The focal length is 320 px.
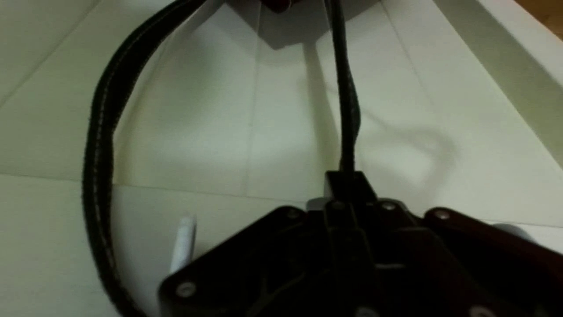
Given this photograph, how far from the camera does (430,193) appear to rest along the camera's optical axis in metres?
0.22

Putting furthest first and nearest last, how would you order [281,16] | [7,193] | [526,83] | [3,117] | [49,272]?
[281,16] > [526,83] > [3,117] > [7,193] > [49,272]

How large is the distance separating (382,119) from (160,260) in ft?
0.66

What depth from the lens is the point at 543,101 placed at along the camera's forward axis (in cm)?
28.8

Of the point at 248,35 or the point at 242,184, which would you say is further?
the point at 248,35

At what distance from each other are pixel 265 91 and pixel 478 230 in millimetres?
197

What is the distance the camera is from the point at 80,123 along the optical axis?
21.6cm

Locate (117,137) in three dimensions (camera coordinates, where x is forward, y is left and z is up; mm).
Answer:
(214, 110, 15)

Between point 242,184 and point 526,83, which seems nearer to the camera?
point 242,184

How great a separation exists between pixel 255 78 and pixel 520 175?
0.740ft

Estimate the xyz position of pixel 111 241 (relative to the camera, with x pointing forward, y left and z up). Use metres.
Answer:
(0.148, 0.079, -0.038)

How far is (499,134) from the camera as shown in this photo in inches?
11.06

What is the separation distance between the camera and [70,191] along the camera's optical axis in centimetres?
16.4

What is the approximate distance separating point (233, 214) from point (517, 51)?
0.33 m

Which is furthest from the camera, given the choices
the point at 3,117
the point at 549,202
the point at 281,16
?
the point at 281,16

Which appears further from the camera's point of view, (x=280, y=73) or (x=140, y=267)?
(x=280, y=73)

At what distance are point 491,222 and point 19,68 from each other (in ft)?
1.17

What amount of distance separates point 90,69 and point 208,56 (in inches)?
3.73

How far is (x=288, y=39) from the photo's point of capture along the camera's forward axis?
1.093 feet

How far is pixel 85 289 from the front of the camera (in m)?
0.13

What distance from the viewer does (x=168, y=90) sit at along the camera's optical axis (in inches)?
9.93

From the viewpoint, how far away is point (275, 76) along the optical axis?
287 mm

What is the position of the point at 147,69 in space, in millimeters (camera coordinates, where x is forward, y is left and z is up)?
(265, 112, 74)
